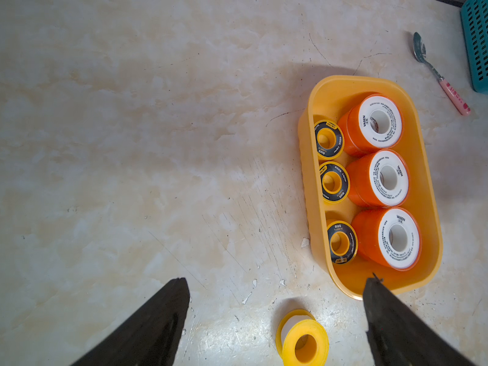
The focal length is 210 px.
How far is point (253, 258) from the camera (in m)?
0.25
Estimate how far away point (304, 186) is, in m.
0.27
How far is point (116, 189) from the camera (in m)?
0.23
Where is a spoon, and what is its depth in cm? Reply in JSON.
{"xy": [432, 67], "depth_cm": 38.3}
